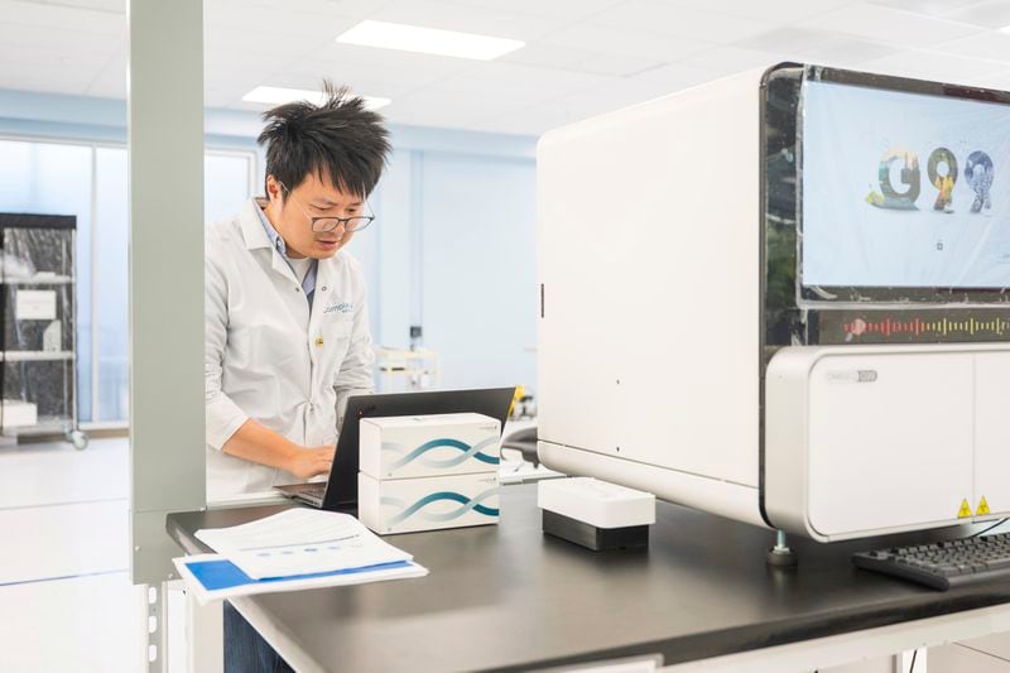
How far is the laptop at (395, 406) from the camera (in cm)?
125.7
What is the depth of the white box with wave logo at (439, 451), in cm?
115.8
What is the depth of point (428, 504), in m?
1.152
